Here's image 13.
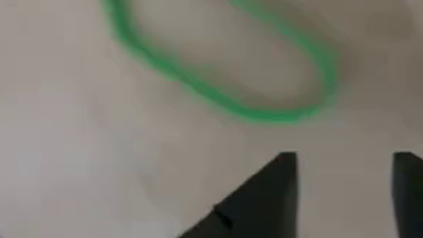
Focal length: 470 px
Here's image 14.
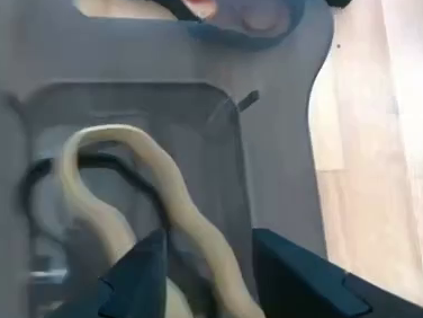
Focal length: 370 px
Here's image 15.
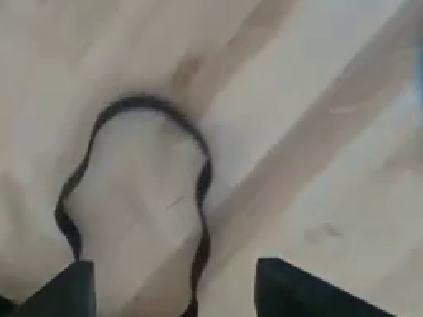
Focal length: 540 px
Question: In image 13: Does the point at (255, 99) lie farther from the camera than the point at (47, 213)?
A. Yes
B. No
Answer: B. No

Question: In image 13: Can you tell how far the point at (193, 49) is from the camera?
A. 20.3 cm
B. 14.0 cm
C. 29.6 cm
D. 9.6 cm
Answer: B. 14.0 cm

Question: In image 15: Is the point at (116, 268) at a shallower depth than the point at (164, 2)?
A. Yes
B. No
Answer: B. No

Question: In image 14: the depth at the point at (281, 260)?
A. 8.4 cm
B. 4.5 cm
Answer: A. 8.4 cm

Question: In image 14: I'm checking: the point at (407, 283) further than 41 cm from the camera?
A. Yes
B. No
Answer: B. No

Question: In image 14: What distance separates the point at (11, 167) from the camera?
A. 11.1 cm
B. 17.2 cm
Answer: B. 17.2 cm

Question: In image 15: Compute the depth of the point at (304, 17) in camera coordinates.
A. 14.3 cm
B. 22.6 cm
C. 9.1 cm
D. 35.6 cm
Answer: B. 22.6 cm

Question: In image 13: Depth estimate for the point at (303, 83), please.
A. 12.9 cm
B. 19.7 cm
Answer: A. 12.9 cm

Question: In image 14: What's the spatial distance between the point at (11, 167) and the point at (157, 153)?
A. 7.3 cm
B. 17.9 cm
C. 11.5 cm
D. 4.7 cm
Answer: A. 7.3 cm

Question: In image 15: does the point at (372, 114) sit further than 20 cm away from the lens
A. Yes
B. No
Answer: A. Yes

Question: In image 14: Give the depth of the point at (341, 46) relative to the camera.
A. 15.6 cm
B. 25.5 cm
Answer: B. 25.5 cm

